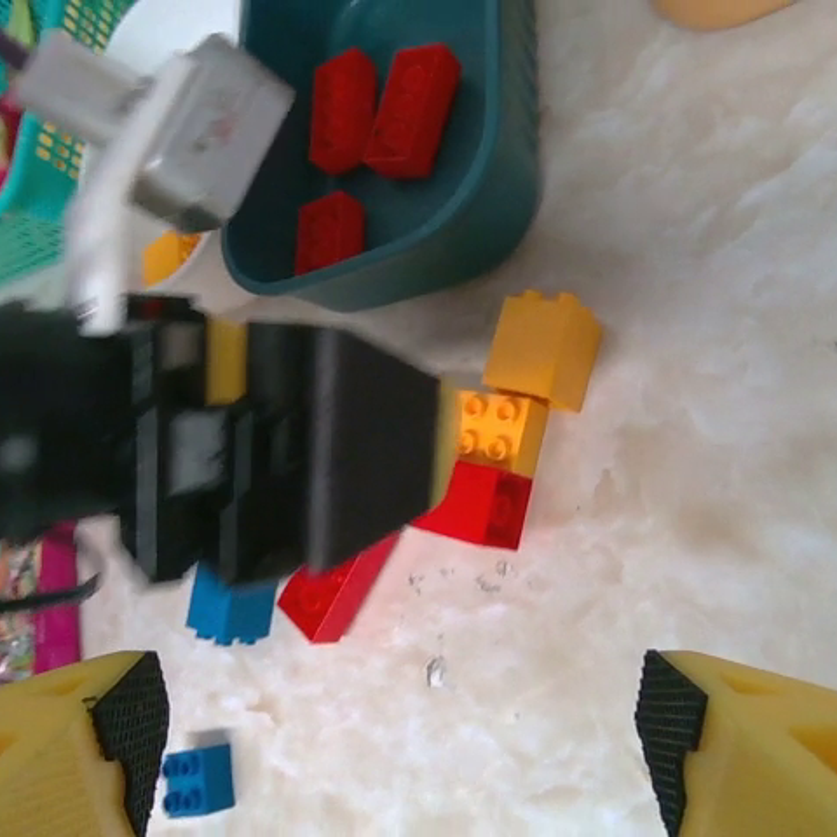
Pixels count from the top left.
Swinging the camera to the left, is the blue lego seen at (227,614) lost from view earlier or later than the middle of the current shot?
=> later
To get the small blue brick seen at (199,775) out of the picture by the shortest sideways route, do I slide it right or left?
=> left
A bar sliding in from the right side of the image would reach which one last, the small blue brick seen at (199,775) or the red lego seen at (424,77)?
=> the small blue brick
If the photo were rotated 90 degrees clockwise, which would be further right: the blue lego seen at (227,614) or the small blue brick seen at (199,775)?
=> the blue lego
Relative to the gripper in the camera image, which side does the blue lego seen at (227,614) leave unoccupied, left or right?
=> right
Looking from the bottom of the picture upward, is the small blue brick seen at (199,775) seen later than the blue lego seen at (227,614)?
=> no
